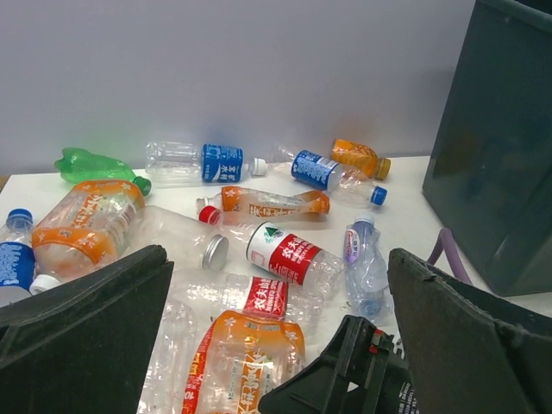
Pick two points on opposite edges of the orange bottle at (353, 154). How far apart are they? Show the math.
True size ≈ 11.6 cm
Endpoints: (334, 145), (388, 171)
Apparent size = √((388 − 334)² + (171 − 145)²) = 60 px
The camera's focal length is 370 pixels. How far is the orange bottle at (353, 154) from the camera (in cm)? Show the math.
Depth = focal length × true size ÷ apparent size = 370 × 11.6 ÷ 60 = 71.5 cm
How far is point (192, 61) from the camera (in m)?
0.59
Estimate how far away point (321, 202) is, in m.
0.59
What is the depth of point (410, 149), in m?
0.80
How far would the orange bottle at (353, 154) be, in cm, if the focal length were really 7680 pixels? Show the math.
Depth = focal length × true size ÷ apparent size = 7680 × 11.6 ÷ 60 = 1484.8 cm
